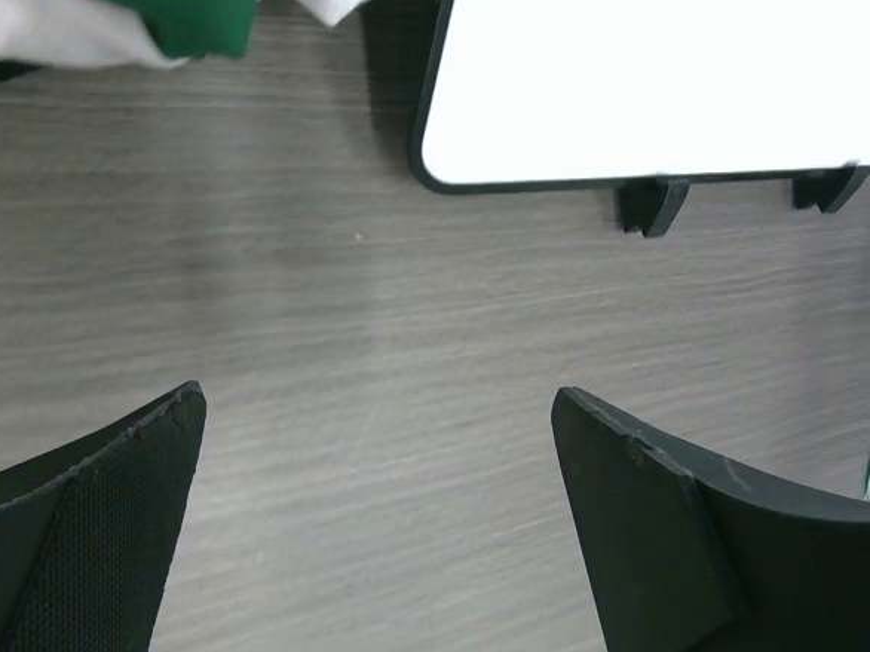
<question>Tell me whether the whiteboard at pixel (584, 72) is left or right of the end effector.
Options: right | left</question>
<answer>right</answer>
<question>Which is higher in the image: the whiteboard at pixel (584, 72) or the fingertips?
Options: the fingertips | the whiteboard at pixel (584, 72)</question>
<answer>the whiteboard at pixel (584, 72)</answer>
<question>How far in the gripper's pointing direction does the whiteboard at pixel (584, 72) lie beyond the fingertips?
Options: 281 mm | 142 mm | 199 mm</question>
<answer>142 mm</answer>
